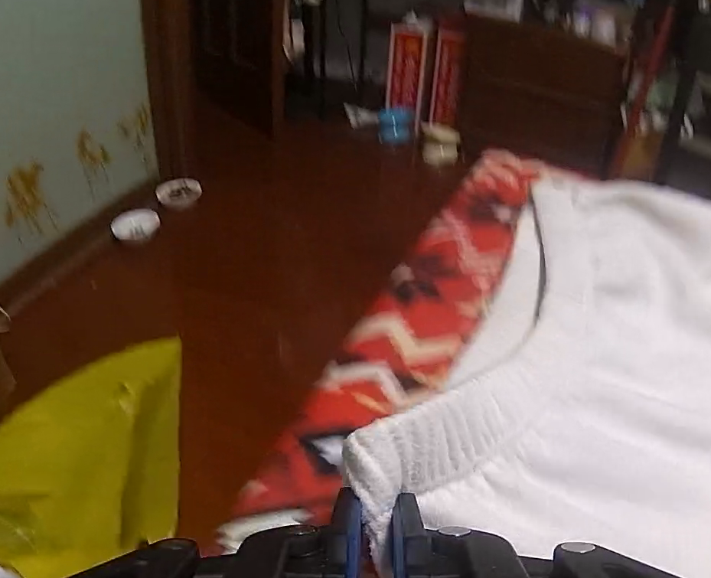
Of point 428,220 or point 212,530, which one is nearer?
point 212,530

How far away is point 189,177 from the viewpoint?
159.0cm

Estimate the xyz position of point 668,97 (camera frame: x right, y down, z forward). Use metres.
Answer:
(0.866, -0.573, 1.372)

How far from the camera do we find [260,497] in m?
0.205

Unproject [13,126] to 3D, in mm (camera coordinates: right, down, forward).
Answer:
(-718, -368, 1013)

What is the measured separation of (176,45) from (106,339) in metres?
0.786

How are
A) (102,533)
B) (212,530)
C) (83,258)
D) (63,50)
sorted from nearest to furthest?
(102,533), (212,530), (63,50), (83,258)

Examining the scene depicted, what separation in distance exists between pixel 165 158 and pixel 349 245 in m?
0.608

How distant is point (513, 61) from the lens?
5.254ft

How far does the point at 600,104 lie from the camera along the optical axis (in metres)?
1.512

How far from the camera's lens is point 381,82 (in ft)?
7.113

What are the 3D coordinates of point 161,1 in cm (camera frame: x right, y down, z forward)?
(-48.5, -73.6, 124.5)

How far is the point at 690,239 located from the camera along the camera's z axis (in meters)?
0.357

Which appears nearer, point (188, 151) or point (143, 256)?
point (143, 256)

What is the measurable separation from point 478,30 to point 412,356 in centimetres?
161.1

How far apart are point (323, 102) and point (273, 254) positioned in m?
1.020

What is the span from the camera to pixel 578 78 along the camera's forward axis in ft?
4.962

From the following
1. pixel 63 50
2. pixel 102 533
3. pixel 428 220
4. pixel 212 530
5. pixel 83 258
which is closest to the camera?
pixel 102 533

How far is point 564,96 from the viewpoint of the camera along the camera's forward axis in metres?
1.563

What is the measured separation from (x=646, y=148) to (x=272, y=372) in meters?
1.234

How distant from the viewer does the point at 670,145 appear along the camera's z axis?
1.363 metres

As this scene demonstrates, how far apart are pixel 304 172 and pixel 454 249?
1.368 m

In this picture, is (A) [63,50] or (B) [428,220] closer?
(A) [63,50]
